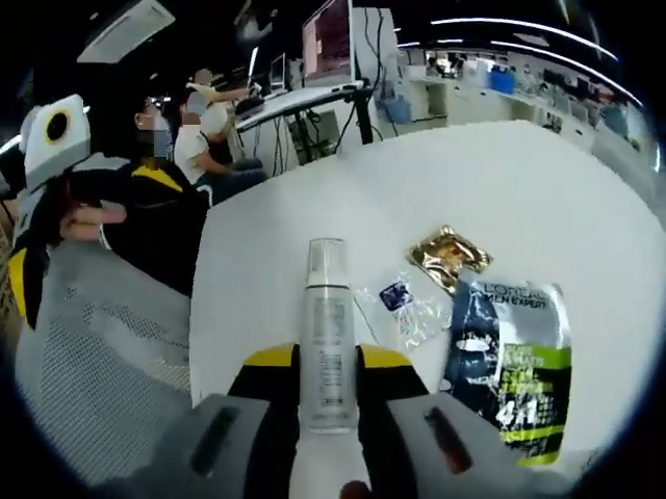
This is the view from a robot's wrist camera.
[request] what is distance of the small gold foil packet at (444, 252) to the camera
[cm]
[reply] About 18.4cm.
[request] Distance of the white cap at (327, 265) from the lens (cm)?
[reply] About 13.5cm.
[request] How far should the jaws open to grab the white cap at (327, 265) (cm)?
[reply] About 2.3cm.
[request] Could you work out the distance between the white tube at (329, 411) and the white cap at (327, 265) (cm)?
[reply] About 8.4cm.
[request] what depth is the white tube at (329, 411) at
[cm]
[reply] About 7.9cm.
